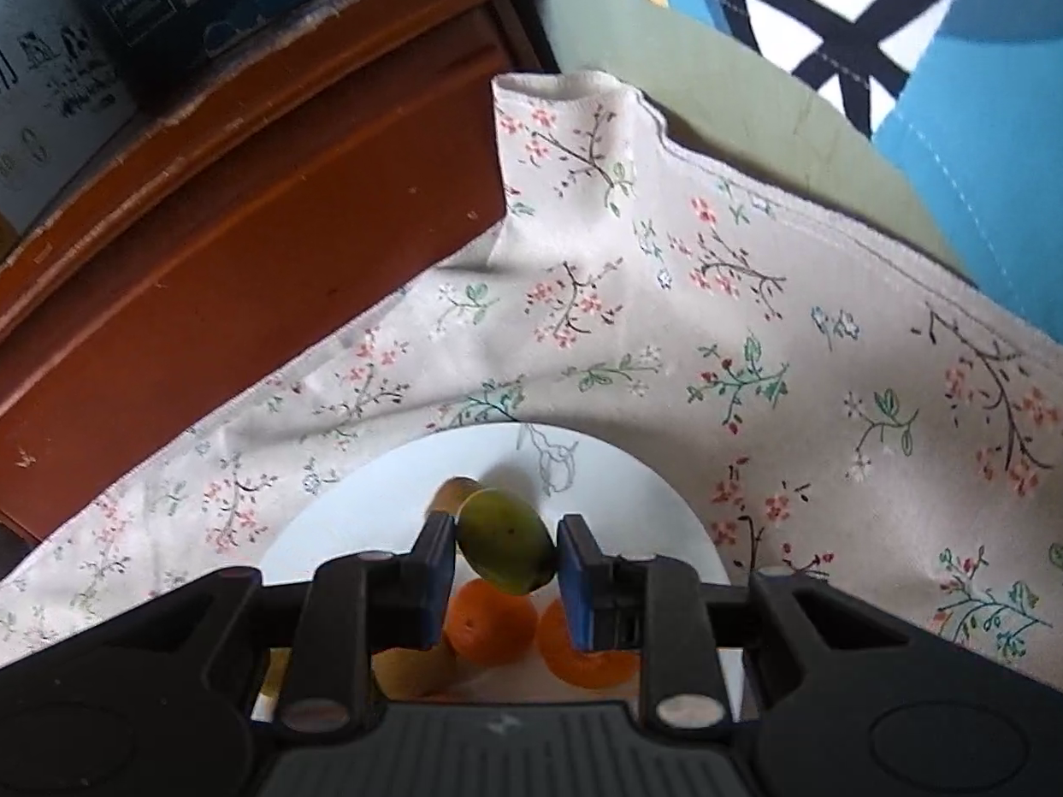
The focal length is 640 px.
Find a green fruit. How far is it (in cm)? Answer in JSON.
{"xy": [503, 538], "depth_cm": 13.7}
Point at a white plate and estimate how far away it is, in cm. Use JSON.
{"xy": [560, 473], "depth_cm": 23.4}
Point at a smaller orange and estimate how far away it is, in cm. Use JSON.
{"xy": [584, 670], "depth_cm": 17.0}
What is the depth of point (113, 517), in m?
0.347
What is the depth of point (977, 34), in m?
0.081
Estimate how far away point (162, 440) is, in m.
0.354
